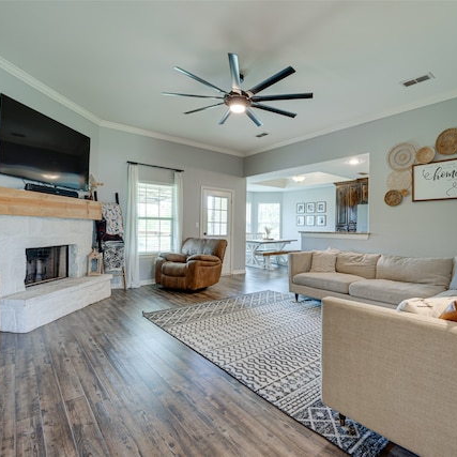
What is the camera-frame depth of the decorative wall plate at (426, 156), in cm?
390.8
